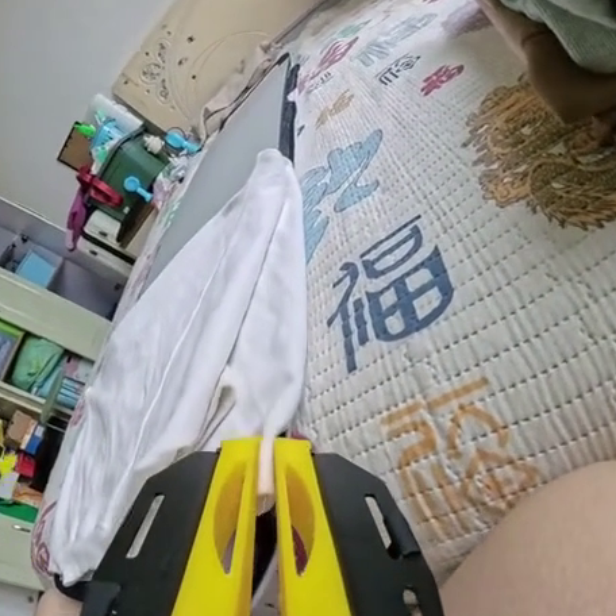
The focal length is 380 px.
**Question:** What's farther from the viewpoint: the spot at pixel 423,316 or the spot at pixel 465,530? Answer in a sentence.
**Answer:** The spot at pixel 423,316 is farther.

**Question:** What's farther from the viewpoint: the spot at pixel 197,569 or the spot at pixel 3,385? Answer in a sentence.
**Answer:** The spot at pixel 3,385 is farther.

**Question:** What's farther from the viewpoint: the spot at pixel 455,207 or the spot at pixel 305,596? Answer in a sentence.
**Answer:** The spot at pixel 455,207 is farther.

